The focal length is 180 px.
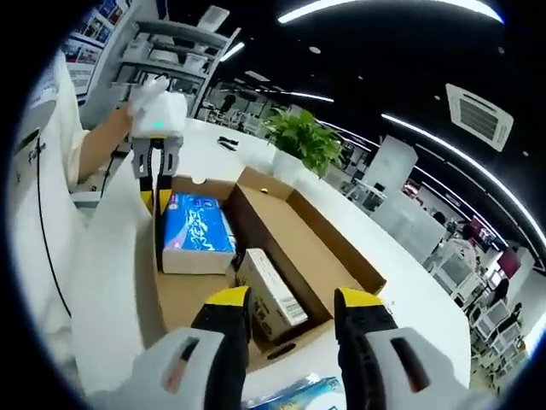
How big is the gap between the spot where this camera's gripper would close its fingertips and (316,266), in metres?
0.122

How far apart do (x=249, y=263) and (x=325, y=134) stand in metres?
0.657

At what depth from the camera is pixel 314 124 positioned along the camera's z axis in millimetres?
696

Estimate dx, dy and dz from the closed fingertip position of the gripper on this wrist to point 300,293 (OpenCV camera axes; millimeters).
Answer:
(5, 44, 65)

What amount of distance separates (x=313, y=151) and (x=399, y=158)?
4.977 metres

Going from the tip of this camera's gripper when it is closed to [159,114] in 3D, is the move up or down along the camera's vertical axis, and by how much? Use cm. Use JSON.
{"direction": "up", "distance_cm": 16.6}

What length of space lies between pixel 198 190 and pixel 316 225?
0.249 meters

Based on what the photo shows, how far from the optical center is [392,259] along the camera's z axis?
62.6cm

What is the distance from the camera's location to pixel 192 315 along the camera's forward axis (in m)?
0.168

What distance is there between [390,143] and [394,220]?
15.329 feet

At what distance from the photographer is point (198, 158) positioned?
607 mm

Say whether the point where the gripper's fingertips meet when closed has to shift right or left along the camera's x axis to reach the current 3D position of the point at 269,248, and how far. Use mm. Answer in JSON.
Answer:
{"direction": "left", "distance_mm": 36}

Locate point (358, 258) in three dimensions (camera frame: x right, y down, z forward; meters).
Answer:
(0.132, 0.092, 0.304)

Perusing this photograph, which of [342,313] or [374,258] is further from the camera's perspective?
[374,258]

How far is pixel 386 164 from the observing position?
459.8 centimetres

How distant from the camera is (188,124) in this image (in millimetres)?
1067

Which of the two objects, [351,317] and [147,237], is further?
[147,237]

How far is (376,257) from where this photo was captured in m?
0.567

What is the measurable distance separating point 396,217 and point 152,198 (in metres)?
1.158

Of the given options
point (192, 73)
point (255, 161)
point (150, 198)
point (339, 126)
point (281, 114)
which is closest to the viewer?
point (150, 198)

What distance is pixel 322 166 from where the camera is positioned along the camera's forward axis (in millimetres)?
769

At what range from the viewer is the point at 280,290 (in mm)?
195

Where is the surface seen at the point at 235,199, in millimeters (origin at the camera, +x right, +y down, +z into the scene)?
(-99, -17, 330)

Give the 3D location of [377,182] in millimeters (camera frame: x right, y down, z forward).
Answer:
(2671, -775, 4805)

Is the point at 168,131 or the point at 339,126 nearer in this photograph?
the point at 168,131

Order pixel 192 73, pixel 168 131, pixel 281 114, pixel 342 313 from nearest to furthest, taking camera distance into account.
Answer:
pixel 342 313
pixel 168 131
pixel 281 114
pixel 192 73

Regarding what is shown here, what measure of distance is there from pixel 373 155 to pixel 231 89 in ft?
15.688
